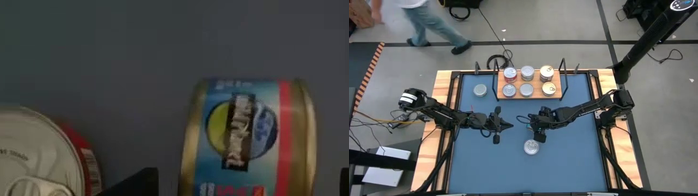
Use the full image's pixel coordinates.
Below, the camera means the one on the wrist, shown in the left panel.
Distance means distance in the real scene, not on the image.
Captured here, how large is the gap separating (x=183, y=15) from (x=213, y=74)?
0.141 feet

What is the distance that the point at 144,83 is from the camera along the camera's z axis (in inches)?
7.58

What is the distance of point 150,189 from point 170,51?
0.118 metres

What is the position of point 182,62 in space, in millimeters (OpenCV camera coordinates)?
(5, -22, 194)

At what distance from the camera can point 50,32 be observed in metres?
0.205

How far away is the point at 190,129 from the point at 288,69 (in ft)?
0.352

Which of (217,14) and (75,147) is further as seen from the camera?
(217,14)

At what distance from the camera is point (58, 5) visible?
0.208 m

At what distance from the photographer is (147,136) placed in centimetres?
18.5

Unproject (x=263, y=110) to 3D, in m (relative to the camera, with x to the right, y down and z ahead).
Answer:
(0.032, 0.004, 0.106)

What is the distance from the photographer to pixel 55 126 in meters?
0.157

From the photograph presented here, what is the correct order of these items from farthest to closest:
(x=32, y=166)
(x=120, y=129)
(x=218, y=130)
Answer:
(x=120, y=129), (x=32, y=166), (x=218, y=130)

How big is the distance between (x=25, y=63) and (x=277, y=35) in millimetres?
155

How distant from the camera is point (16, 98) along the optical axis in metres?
0.196

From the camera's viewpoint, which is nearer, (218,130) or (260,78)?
(218,130)

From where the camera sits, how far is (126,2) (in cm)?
20.6

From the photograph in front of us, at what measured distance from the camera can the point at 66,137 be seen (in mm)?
156
